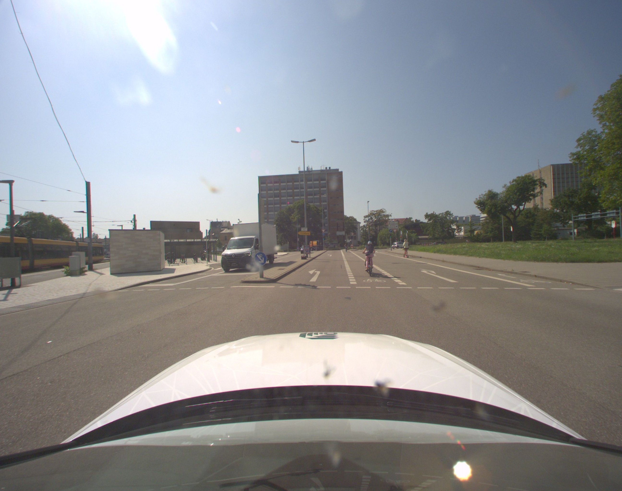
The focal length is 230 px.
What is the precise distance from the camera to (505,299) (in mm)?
6184

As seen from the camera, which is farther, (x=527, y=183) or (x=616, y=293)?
(x=527, y=183)

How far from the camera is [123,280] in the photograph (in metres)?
11.6

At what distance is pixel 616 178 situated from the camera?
2393 centimetres

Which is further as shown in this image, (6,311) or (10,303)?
(10,303)

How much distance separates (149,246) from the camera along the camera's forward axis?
15.9m

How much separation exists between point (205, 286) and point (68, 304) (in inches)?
153

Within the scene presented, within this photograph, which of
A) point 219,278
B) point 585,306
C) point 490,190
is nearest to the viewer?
point 585,306

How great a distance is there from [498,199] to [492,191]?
2756 mm

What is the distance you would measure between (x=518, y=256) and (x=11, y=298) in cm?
2511

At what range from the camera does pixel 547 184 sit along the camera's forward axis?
112 ft

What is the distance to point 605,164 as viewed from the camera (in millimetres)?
23463

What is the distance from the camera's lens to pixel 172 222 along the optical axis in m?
48.9

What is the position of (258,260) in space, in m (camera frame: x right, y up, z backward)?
(-2.44, -0.68, -10.02)

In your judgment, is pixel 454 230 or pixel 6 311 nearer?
pixel 6 311

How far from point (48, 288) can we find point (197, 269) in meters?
7.16

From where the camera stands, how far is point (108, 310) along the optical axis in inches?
237

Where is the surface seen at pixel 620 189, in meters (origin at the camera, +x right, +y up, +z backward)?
(26.44, 4.69, -20.14)

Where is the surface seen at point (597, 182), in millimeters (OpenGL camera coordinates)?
(26001, 5587, -21424)

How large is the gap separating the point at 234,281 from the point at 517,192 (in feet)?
145

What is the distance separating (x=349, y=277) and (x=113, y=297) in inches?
346

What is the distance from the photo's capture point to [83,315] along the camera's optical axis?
5664 millimetres

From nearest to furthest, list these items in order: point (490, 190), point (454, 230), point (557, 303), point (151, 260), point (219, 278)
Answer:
1. point (557, 303)
2. point (219, 278)
3. point (151, 260)
4. point (490, 190)
5. point (454, 230)
